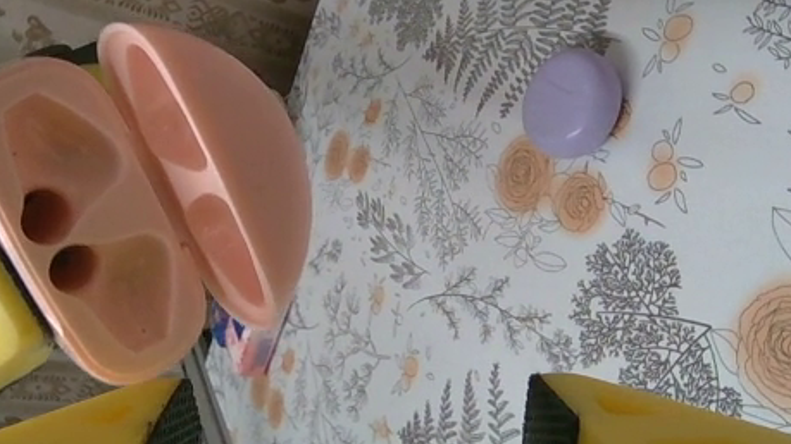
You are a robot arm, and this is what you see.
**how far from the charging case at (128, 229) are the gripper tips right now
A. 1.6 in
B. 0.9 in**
A

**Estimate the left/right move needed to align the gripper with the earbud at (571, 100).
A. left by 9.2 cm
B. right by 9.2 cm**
B

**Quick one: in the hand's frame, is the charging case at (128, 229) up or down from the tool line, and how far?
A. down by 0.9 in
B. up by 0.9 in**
B

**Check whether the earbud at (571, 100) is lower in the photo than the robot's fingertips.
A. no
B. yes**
A

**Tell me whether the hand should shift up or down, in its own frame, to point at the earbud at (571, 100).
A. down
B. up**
A

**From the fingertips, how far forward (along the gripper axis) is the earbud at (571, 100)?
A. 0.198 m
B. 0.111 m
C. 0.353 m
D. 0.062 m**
A

